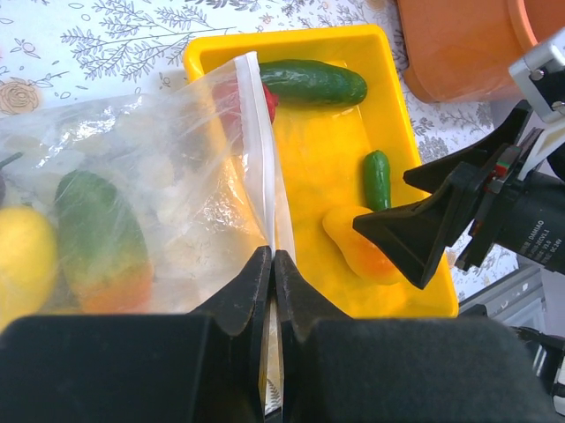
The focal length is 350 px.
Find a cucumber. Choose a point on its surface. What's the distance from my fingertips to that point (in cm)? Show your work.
Where the fingertips would meet: pixel (272, 256), depth ≈ 14.9 cm
Cucumber: pixel (298, 81), depth ≈ 35.8 cm
Forward = object depth - fingertip depth = 35.8 - 14.9 = 20.9 cm
Right of the fingertips ≈ 2.5 cm
Down from the fingertips ≈ -15.6 cm
Distance = √(forward² + right² + down²) = √(20.9² + 2.5² + (-15.6)²) = 26.2 cm
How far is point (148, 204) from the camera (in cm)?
31.4
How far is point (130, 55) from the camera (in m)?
0.318
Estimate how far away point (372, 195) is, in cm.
42.7
